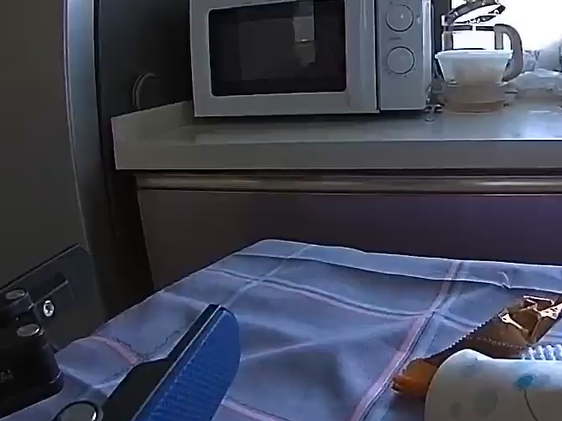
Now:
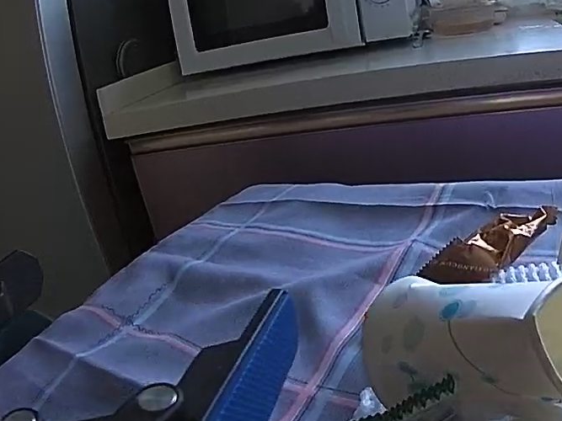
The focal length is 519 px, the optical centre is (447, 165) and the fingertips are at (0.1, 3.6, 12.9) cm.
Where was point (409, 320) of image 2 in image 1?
[480, 389]
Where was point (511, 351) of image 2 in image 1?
out of view
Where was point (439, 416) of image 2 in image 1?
out of view
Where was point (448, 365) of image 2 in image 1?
out of view
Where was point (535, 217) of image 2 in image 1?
[558, 301]
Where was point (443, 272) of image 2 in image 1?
[483, 346]
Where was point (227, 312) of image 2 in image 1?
[251, 363]
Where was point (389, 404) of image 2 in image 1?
out of view
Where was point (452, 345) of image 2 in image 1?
[527, 412]
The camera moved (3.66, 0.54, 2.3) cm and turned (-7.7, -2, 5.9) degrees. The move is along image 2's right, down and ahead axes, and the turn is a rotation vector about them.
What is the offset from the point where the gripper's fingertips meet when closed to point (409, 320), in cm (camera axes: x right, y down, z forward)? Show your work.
In image 1: (480, 389)
Lens distortion: significant, but it mostly cancels in the depth
With the camera's turn undone = (480, 389) rotated by (7.7, 2, -5.9) degrees = (515, 306)
Shift in x = 515 - 409 = 106 px
Pixels from centre = 515 - 447 = 68 px
Depth = (focal length × move right - pixels from centre × move ahead) / shift = (519 × 3.66 - 68 × 2.3) / 106 = (1899.54 - 156.4) / 106 = 1743.14 / 106 = 16.4 cm
Right of the camera ≈ -1.3 cm
Down from the camera ≈ 5.1 cm
Offset = (right, down, depth) - fingertips = (-1.3, 5.1, 16.4) - (0.1, 3.6, 12.9) = (-1.4, 1.5, 3.5) cm
Between the fingers? no
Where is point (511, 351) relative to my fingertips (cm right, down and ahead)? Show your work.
In image 1: out of view, so can't triangulate
Depth by eye ≈ 12.9 cm
Right of the camera ≈ 1.7 cm
Down from the camera ≈ 4.9 cm
Offset = (right, down, depth) - fingertips = (1.7, 4.9, 12.9) - (0.1, 3.6, 12.9) = (1.6, 1.3, 0.0) cm
Between the fingers? maybe
